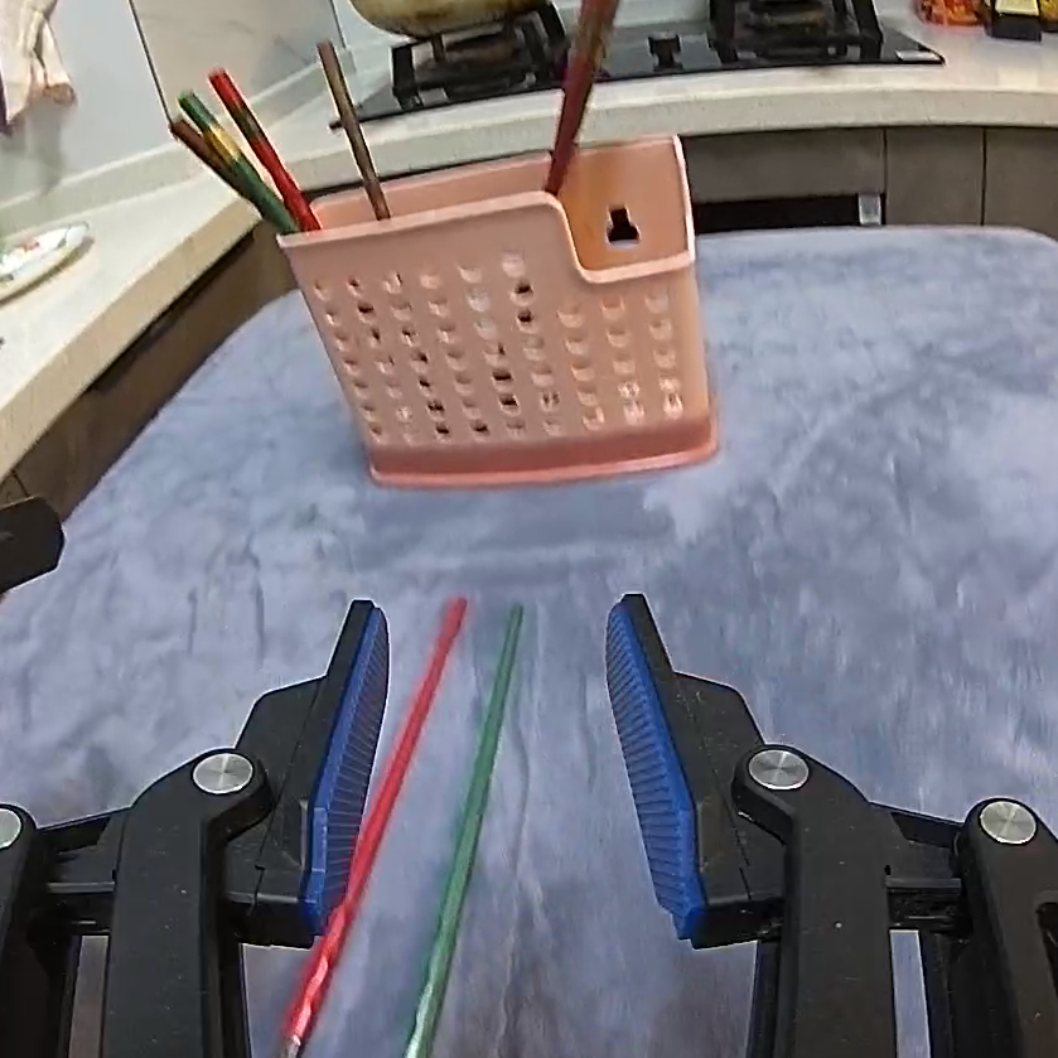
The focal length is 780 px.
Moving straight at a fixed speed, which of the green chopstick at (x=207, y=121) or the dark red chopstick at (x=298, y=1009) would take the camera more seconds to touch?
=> the green chopstick
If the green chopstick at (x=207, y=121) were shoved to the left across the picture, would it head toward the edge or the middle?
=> the edge
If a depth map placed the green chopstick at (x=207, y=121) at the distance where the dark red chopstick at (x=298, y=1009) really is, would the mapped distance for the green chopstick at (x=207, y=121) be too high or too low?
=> too low
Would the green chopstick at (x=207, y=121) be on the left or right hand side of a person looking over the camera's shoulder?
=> left
